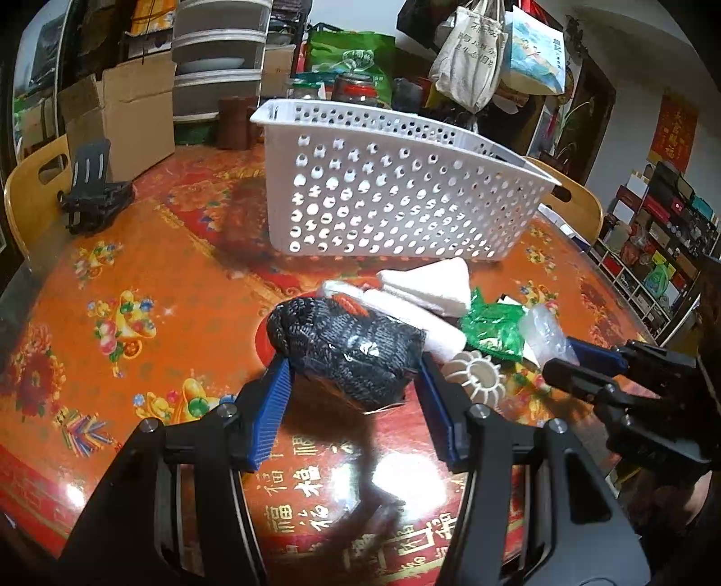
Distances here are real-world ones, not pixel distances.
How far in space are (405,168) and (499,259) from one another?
0.594 feet

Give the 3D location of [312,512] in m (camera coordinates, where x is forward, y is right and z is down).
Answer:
(0.105, -0.021, 0.115)

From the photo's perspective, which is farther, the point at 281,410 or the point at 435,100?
the point at 435,100

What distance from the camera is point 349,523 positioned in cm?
10.3

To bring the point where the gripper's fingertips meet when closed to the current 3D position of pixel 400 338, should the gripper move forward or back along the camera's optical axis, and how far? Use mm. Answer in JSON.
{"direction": "back", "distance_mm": 18}

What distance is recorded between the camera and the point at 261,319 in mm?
193

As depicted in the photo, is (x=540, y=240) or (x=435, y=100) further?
(x=435, y=100)

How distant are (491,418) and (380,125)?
14.97 inches

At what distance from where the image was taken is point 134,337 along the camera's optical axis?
15.4cm

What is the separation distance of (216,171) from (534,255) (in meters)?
0.514

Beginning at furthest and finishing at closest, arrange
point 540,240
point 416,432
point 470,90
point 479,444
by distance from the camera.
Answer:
point 470,90, point 540,240, point 416,432, point 479,444

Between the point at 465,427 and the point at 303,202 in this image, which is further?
the point at 303,202

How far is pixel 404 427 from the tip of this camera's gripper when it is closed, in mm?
63

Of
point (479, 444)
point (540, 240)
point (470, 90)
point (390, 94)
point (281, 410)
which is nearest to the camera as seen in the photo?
point (479, 444)

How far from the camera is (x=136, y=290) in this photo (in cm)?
18.4

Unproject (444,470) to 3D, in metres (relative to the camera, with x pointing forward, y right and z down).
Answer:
(0.131, 0.054, 0.109)

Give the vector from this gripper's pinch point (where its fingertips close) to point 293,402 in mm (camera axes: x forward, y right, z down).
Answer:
(22, -35, 34)

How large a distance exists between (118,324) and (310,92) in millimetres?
525

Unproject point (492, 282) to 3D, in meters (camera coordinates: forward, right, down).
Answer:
(0.278, 0.153, -0.004)

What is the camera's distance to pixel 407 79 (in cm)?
104.1

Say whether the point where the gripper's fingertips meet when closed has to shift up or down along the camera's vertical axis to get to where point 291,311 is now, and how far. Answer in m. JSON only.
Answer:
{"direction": "up", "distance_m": 0.024}

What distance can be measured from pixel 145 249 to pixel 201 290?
0.100 metres

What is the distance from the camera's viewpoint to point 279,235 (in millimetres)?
221

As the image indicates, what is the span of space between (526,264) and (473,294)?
165 mm

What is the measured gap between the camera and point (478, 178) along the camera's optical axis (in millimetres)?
199

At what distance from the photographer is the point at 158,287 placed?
0.633ft

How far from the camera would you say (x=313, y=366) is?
0.340ft
